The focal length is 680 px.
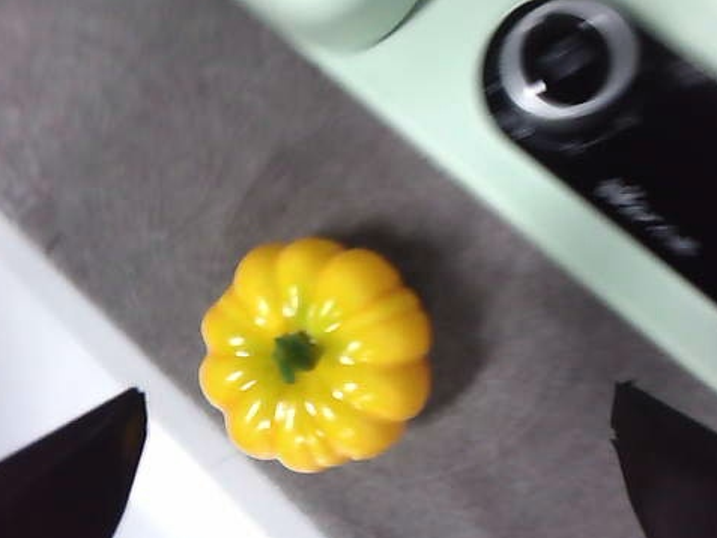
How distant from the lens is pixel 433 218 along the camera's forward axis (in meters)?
0.262

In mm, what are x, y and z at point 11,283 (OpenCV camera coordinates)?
(-157, 6, 314)

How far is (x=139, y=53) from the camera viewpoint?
296mm

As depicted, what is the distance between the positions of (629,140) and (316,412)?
128 millimetres

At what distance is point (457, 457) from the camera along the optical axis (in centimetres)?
26.0

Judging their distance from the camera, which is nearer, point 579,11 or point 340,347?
point 579,11

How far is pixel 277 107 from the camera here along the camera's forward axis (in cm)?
27.9

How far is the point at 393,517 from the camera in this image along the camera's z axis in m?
0.267

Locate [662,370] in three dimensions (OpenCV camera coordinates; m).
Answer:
(0.108, 0.036, 0.240)

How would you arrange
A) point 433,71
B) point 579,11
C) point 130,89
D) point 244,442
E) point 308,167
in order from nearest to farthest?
point 579,11
point 433,71
point 244,442
point 308,167
point 130,89

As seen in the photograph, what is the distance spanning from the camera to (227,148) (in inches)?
11.22

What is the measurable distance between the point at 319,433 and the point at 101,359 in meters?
0.127

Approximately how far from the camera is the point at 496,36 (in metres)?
0.194

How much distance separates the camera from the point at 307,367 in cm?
22.7

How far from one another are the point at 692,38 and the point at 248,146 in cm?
17.0

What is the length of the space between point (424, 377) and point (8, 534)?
0.515ft

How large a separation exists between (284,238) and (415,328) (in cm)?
7.9

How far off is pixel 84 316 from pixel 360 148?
143 mm

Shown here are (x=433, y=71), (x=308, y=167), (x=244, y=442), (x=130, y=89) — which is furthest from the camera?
(x=130, y=89)

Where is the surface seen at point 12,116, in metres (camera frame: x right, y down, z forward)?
(-0.158, -0.070, 0.314)

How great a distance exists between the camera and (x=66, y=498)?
3.90 inches

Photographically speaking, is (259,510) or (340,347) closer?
(340,347)

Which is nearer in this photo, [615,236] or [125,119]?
[615,236]
